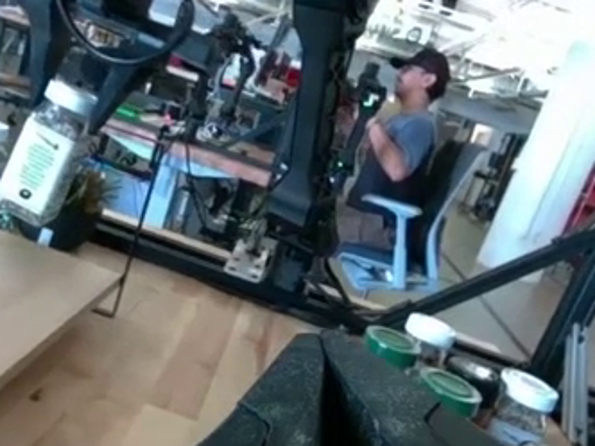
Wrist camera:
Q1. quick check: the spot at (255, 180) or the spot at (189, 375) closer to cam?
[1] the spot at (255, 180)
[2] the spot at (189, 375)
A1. [2] the spot at (189, 375)

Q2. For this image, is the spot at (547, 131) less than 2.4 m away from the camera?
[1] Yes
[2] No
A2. [2] No

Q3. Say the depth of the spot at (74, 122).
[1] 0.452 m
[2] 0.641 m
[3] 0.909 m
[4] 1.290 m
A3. [1] 0.452 m

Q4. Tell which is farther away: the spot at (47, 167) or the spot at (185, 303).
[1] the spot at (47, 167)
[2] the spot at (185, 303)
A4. [2] the spot at (185, 303)

